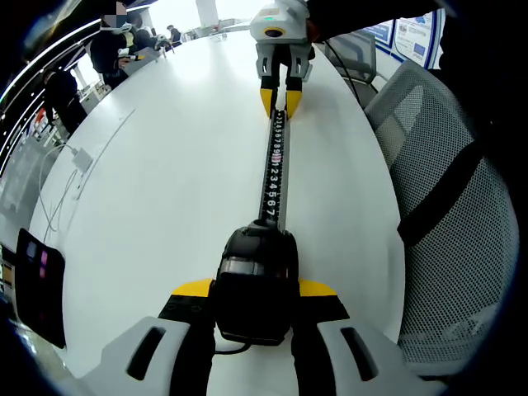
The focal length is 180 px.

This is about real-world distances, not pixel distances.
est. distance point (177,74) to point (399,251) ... 745 millimetres
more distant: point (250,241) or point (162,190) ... point (162,190)
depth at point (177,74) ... 447 millimetres
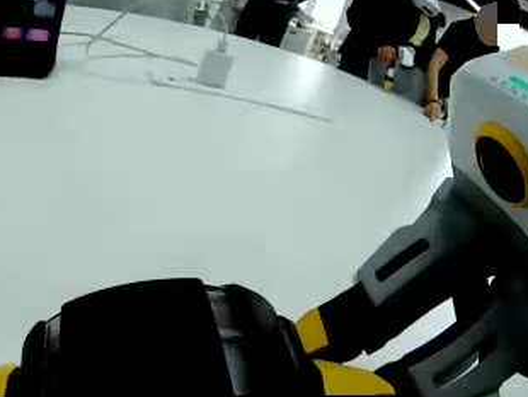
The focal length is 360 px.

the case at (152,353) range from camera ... 73 millimetres
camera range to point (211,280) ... 208 millimetres
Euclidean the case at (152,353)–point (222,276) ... 141 millimetres
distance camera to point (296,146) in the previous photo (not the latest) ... 231 millimetres
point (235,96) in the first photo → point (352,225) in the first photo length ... 320 millimetres
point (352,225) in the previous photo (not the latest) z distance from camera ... 175 millimetres
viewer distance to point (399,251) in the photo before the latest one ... 154 millimetres
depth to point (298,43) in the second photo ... 3642 millimetres
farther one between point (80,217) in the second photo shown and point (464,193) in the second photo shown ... point (80,217) in the second photo shown
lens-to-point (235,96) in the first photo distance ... 311 millimetres
